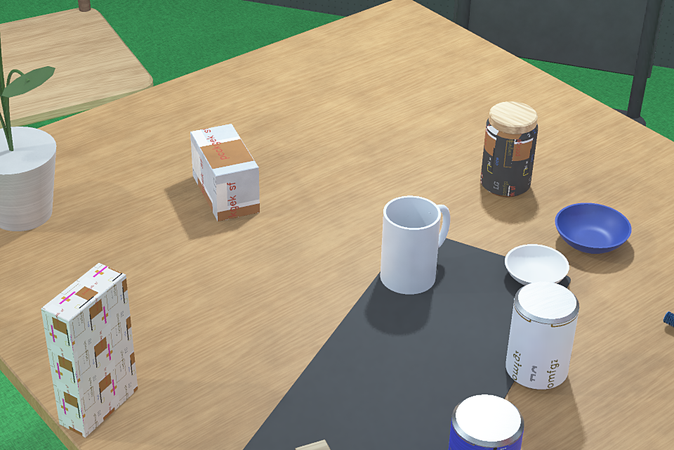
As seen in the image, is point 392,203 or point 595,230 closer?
point 392,203

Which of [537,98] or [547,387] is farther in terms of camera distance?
[537,98]

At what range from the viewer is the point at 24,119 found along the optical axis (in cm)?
259.7

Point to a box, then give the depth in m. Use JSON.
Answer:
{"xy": [90, 349], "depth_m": 1.347}

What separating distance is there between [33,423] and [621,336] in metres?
1.39

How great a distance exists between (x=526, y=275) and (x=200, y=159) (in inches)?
18.88

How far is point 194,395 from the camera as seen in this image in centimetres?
145.4

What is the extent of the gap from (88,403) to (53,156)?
41.8cm

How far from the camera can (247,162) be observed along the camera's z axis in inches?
67.29

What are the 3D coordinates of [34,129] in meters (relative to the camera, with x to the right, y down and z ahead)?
(-0.415, -0.130, 1.712)

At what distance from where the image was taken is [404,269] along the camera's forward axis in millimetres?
1582

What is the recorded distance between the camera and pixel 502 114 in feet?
5.70

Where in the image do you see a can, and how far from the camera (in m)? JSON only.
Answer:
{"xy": [541, 335], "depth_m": 1.414}

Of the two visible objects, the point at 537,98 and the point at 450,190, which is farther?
the point at 537,98

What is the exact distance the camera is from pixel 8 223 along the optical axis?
1.69 meters

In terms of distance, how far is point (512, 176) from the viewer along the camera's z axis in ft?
5.77

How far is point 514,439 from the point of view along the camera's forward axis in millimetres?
1258

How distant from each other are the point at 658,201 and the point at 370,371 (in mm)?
555

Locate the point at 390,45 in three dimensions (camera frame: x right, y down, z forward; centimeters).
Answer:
(9.1, -30.8, 214.4)
